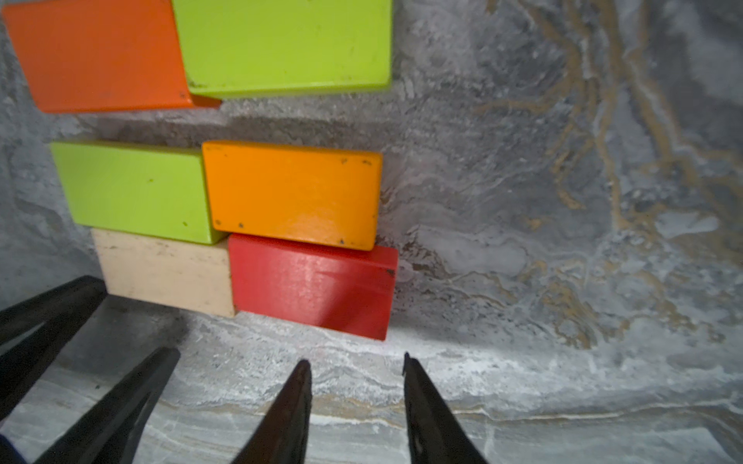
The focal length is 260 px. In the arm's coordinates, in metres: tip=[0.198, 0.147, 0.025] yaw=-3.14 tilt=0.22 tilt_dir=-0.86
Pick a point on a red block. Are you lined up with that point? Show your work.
Red block: pixel (329, 287)
Going straight down, the gripper lands at: (368, 337)
Gap right in the image ≈ -0.012 m
Gap up in the image ≈ 0.032 m
Image right, in the arm's axes = (cos(yaw), sin(yaw)) = (cos(-3.14), sin(-3.14)) = (-1.000, -0.002)
Image up, in the arm's axes = (-sin(yaw), cos(yaw)) = (0.002, -1.000)
Move = gap right · image right + gap up · image up = -0.012 · (-1.000, -0.002) + 0.032 · (0.002, -1.000) = (0.012, -0.032) m
Target = tip + move = (0.198, 0.147) + (0.012, -0.032) = (0.210, 0.115) m
Distance to move = √(0.012² + (-0.032)²) = 0.034 m
Lined up (within 0.02 m)? 0.034 ≥ 0.02, so no
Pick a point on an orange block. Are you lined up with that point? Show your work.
Orange block: pixel (300, 194)
Going straight down, the gripper lands at: (368, 337)
Gap right in the image ≈ -0.020 m
Gap up in the image ≈ 0.062 m
Image right, in the arm's axes = (cos(yaw), sin(yaw)) = (cos(-3.14), sin(-3.14)) = (-1.000, -0.002)
Image up, in the arm's axes = (-sin(yaw), cos(yaw)) = (0.002, -1.000)
Move = gap right · image right + gap up · image up = -0.020 · (-1.000, -0.002) + 0.062 · (0.002, -1.000) = (0.020, -0.062) m
Target = tip + move = (0.198, 0.147) + (0.020, -0.062) = (0.218, 0.085) m
Distance to move = √(0.020² + (-0.062)²) = 0.065 m
Lined up (within 0.02 m)? 0.065 ≥ 0.02, so no
